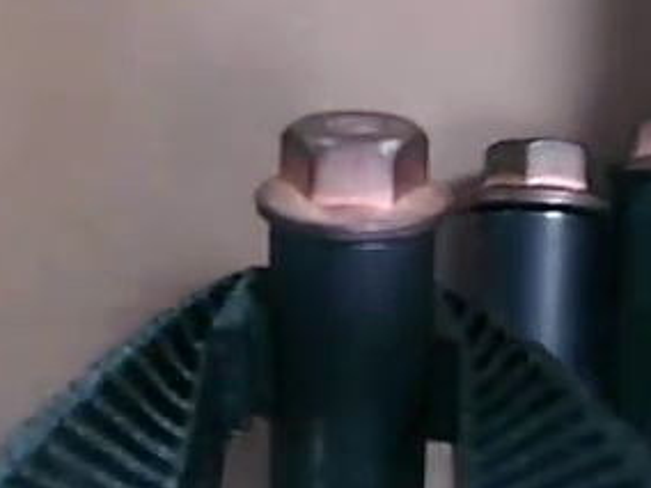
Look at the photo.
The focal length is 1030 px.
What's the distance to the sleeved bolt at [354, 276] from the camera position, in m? The estimated depth of the sleeved bolt at [354, 276] from the camera is 0.118 m.
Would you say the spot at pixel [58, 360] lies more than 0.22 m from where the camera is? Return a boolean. false
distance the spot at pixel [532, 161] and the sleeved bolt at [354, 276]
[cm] The estimated distance from the sleeved bolt at [354, 276] to the spot at pixel [532, 161] is 4.0 cm.
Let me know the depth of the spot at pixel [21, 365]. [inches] The camera is separated from the spot at pixel [21, 365] by 6.8 in.
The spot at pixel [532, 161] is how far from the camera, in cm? The depth of the spot at pixel [532, 161] is 14.3 cm.
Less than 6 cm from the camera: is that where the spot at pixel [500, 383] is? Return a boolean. false
